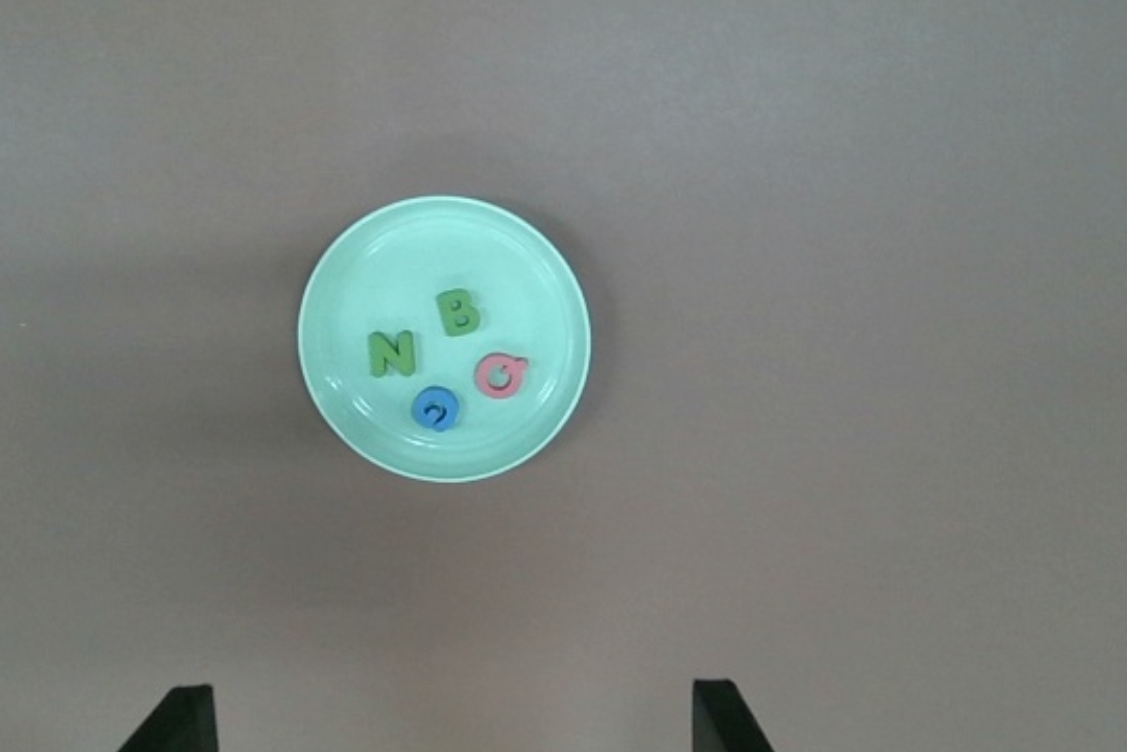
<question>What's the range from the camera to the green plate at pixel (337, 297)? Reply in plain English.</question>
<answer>The picture puts the green plate at pixel (337, 297) at a depth of 556 millimeters.</answer>
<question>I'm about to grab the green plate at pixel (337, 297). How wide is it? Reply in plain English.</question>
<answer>Measured across, the green plate at pixel (337, 297) comes to 199 millimeters.</answer>
